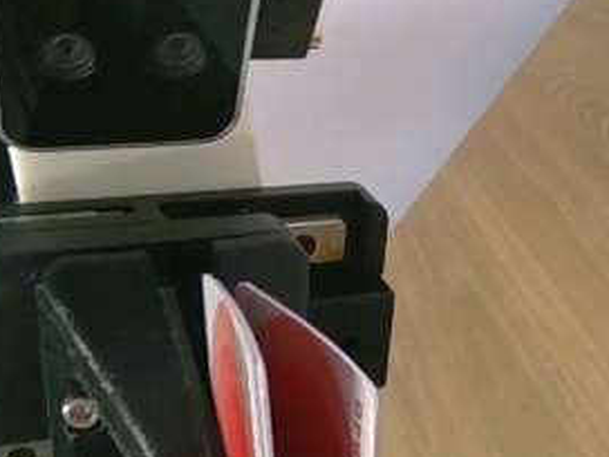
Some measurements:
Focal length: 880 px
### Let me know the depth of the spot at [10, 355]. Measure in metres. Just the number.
0.170

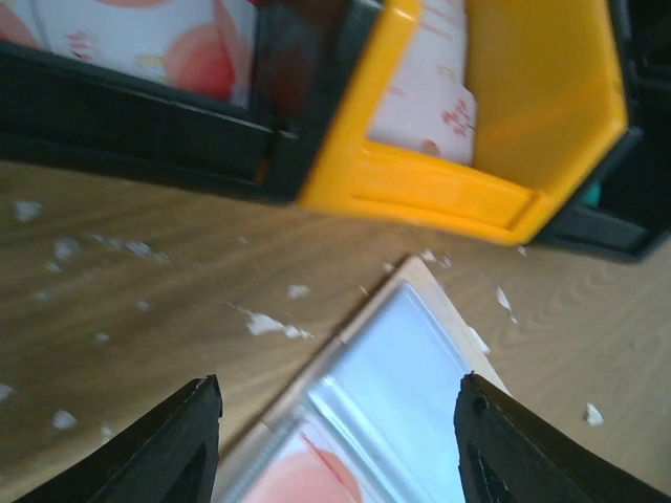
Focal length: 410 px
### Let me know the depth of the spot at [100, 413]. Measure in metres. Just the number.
0.125

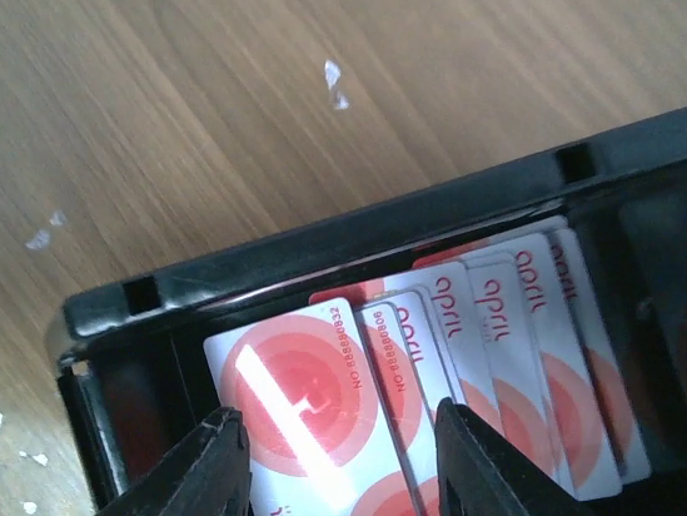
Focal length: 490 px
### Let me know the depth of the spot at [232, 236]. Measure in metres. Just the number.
0.177

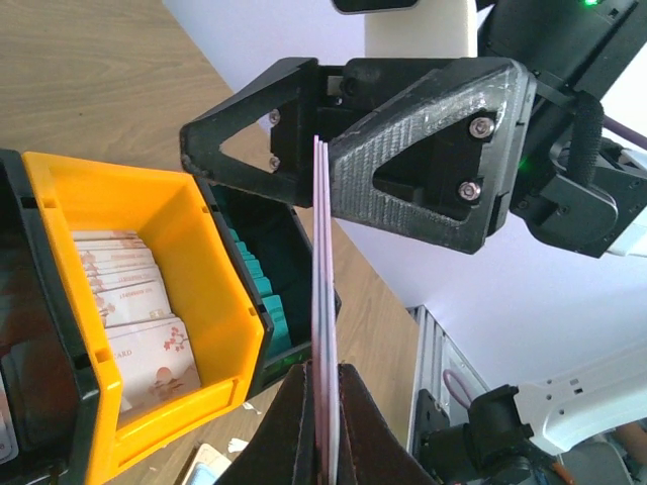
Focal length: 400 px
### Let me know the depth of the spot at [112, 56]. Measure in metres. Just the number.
0.441

